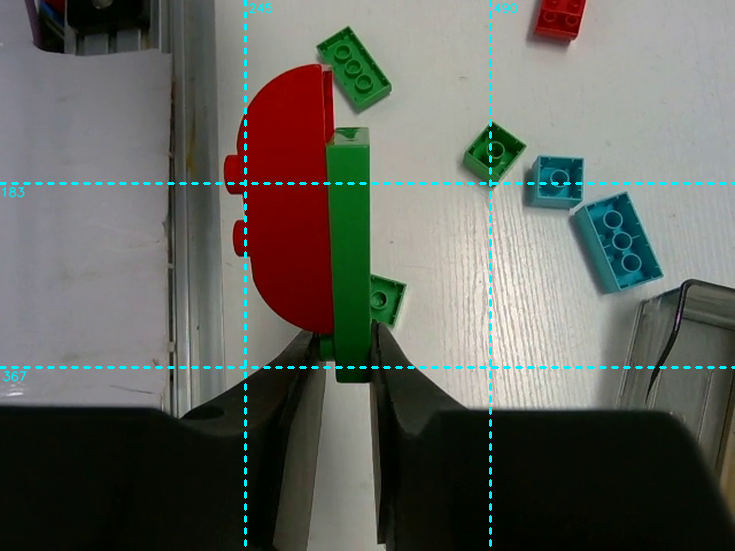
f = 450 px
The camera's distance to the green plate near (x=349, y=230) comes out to 0.105m.
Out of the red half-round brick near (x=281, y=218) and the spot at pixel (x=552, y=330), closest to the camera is the red half-round brick near (x=281, y=218).
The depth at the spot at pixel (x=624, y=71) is 0.345m.
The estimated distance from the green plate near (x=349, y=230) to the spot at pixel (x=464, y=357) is 0.242m.
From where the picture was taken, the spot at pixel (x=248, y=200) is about 0.105m away.
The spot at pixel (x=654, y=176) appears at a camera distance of 0.332m.
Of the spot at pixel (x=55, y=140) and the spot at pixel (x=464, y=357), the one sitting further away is the spot at pixel (x=55, y=140).
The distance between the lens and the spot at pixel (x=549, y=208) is 0.335m.
